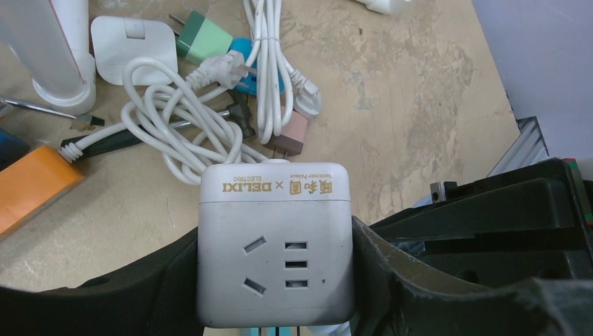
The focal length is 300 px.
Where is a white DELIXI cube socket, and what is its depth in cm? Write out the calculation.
Location: (277, 281)
Endpoints: (198, 245), (351, 240)
Size in pixels = √((351 - 198)² + (245 - 240)²) = 153 px
Physical size ≈ 5.4 cm
Distance = focal length × physical size / size in pixels = 300 × 5.4 / 153 = 10.6 cm
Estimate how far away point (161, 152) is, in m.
0.263
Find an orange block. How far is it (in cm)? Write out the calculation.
Location: (38, 178)
Endpoints: (11, 165), (42, 208)
Size in pixels = √((42 - 11)² + (208 - 165)²) = 53 px
Physical size ≈ 3.3 cm
Distance = focal length × physical size / size in pixels = 300 × 3.3 / 53 = 18.7 cm
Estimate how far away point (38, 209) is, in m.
0.213
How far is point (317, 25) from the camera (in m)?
0.384
